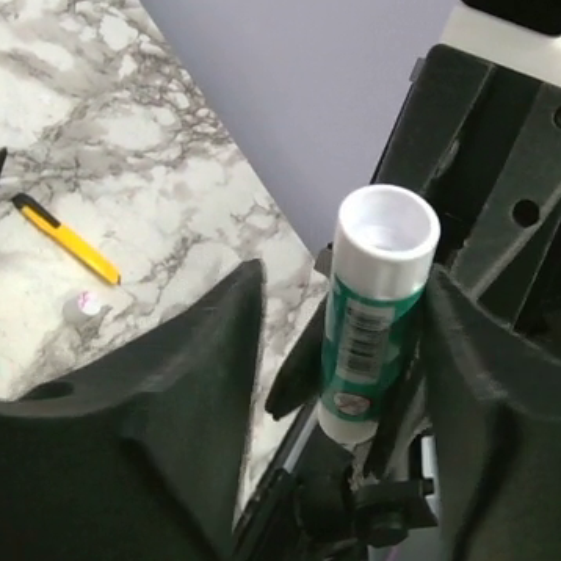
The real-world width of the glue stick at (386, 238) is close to 18 millimeters.
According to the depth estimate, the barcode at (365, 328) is 126 millimeters from the camera.
